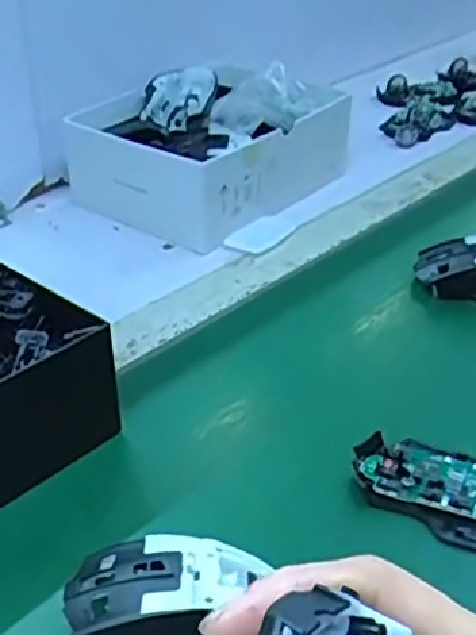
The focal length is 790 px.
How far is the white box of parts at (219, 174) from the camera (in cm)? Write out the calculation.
Edge pixels: (69, 180), (348, 154)
Actual span ≈ 29.7 cm
Span in pixels = √((348 - 69)² + (180 - 154)²) = 280 px
Depth = focal length × actual span / span in pixels = 790 × 29.7 / 280 = 83.8 cm
